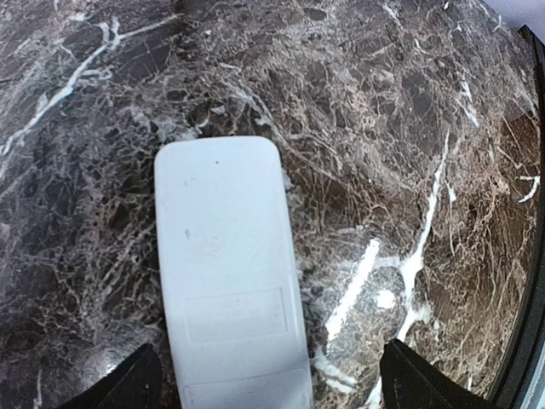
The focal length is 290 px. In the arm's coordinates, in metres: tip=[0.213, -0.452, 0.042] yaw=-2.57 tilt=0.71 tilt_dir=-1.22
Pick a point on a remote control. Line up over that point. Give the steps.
Remote control: pixel (226, 273)
Going straight down, the gripper lands at: (267, 354)
Offset right in the image ~ -0.015 m
Offset up in the image ~ 0.032 m
Image right, in the arm's axes = (cos(yaw), sin(yaw)) = (cos(-2.57), sin(-2.57)) = (-0.841, -0.541)
Image up, in the arm's axes = (-sin(yaw), cos(yaw)) = (0.541, -0.841)
Move = offset right * image right + offset up * image up = -0.015 * (-0.841, -0.541) + 0.032 * (0.541, -0.841) = (0.030, -0.019) m
Goal = tip + move = (0.213, -0.452) + (0.030, -0.019) = (0.243, -0.471) m
Length of the move = sqrt(0.030**2 + (-0.019)**2) = 0.036 m
Already lined up (within 0.02 m)? 0.036 >= 0.02, so no
